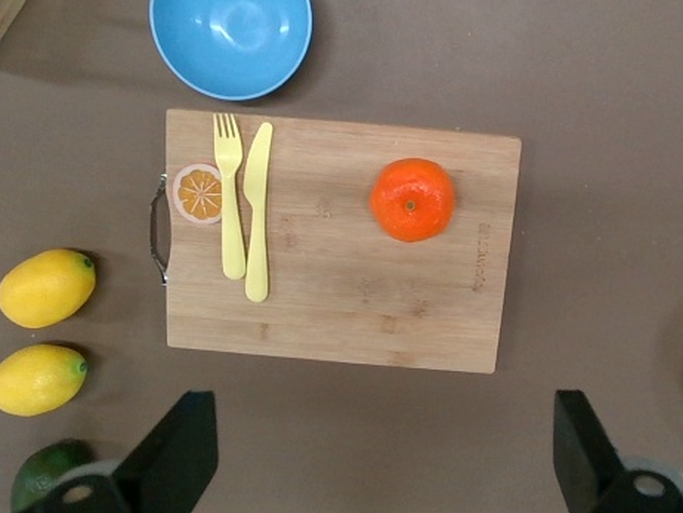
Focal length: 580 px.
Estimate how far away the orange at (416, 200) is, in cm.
49.7
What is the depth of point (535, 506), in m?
0.61
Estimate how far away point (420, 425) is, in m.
0.60
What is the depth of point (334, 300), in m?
0.56
